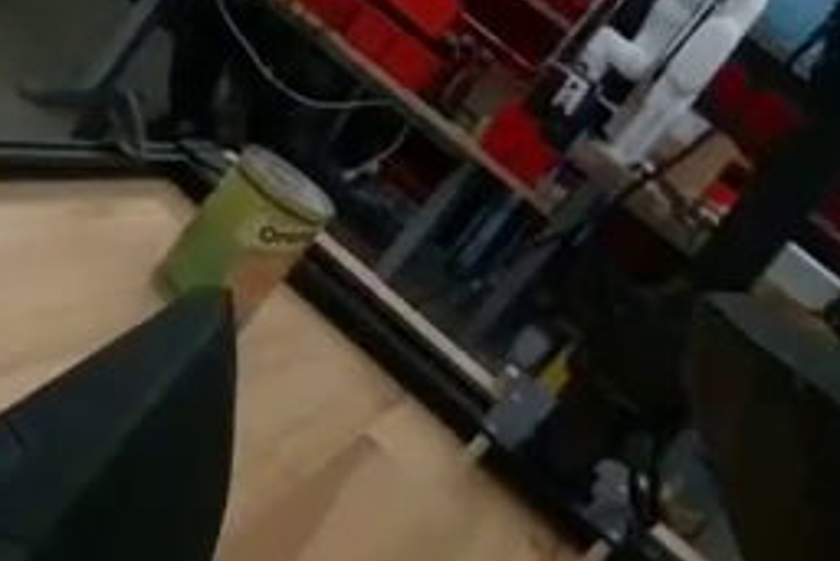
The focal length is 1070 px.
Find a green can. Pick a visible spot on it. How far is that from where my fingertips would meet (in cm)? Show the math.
Where the fingertips would meet: at (482, 350), depth ≈ 11.0 cm
Green can: at (264, 214), depth ≈ 62.5 cm
Ahead = object depth - fingertip depth = 62.5 - 11.0 = 51.5 cm
Right of the fingertips ≈ -8.1 cm
Down from the fingertips ≈ 1.0 cm
Total distance = √(ahead² + right² + down²) = √(51.5² + (-8.1)² + 1.0²) = 52.1 cm
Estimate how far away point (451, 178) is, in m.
3.44
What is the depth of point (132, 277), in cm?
63.6
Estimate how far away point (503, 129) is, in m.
3.27
